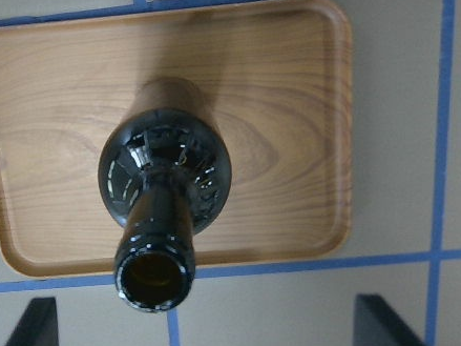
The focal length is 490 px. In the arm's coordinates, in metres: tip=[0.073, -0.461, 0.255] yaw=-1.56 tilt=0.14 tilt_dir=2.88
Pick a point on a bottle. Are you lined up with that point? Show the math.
Bottle: pixel (165, 168)
Going straight down, the gripper lands at: (196, 211)
Gap right in the picture ≈ -0.015 m
Gap up in the picture ≈ 0.023 m
Picture right, in the arm's axes = (cos(yaw), sin(yaw)) = (cos(-1.56), sin(-1.56)) = (0.011, -1.000)
Picture up, in the arm's axes = (-sin(yaw), cos(yaw)) = (1.000, 0.011)
Move = gap right × picture right + gap up × picture up = -0.015 × (0.011, -1.000) + 0.023 × (1.000, 0.011) = (0.023, 0.015) m
Target = tip + move = (0.073, -0.461) + (0.023, 0.015) = (0.096, -0.446) m
Distance to move = √(0.023² + 0.015²) = 0.027 m
Lined up (within 0.02 m)? 0.027 ≥ 0.02, so no
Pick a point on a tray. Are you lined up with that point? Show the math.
Tray: pixel (53, 86)
Going straight down, the gripper lands at: (196, 211)
Gap right in the picture ≈ -0.115 m
Gap up in the picture ≈ 0.036 m
Picture right, in the arm's axes = (cos(yaw), sin(yaw)) = (cos(-1.56), sin(-1.56)) = (0.011, -1.000)
Picture up, in the arm's axes = (-sin(yaw), cos(yaw)) = (1.000, 0.011)
Move = gap right × picture right + gap up × picture up = -0.115 × (0.011, -1.000) + 0.036 × (1.000, 0.011) = (0.035, 0.115) m
Target = tip + move = (0.073, -0.461) + (0.035, 0.115) = (0.108, -0.346) m
Distance to move = √(0.035² + 0.115²) = 0.120 m
Lined up (within 0.02 m)? 0.120 ≥ 0.02, so no
